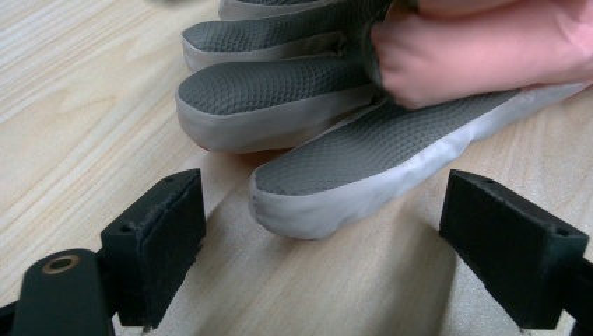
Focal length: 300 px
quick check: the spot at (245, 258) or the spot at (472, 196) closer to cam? spot at (472, 196)
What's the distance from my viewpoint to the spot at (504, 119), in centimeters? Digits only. 9.4
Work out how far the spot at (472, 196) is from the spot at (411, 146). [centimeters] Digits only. 2.0
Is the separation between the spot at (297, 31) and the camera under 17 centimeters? yes
